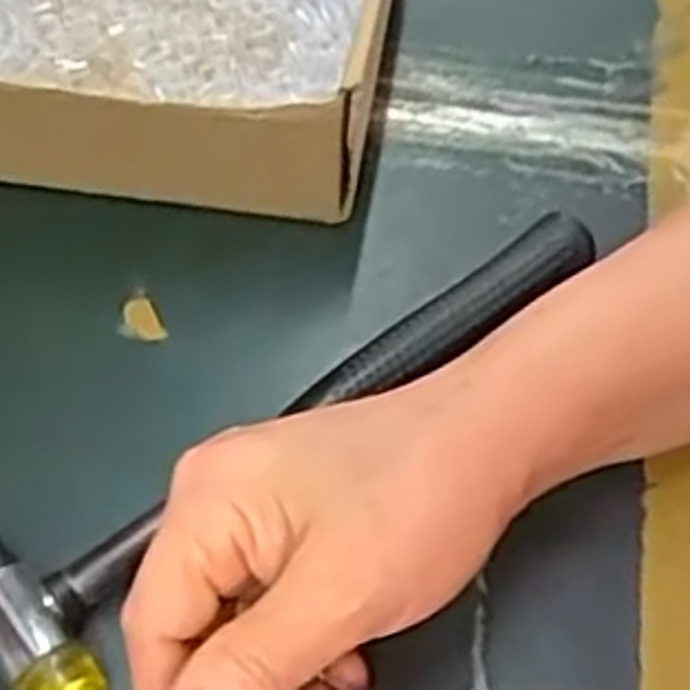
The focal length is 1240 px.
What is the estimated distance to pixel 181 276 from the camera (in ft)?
1.434

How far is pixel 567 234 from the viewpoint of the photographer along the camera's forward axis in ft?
1.415

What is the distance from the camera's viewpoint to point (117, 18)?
1.597ft

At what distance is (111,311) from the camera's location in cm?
42.9

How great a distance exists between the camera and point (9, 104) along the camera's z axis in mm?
405

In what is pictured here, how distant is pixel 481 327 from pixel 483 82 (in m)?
0.115

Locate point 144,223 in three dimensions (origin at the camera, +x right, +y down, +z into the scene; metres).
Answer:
(-0.074, -0.044, 0.448)

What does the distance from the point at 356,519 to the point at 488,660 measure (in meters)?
0.089

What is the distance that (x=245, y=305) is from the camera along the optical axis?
1.429 ft

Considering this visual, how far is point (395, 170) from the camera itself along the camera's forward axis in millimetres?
465

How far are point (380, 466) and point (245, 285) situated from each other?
0.140 metres

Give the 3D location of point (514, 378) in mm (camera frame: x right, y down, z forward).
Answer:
(45, 9, 340)

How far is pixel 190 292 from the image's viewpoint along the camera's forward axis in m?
0.435

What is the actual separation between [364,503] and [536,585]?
0.321 ft

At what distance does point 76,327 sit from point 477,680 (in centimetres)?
17.7

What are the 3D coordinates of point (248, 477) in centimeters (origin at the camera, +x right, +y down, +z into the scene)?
(-2.5, 3.4, 31.9)

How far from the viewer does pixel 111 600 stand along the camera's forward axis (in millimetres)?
367
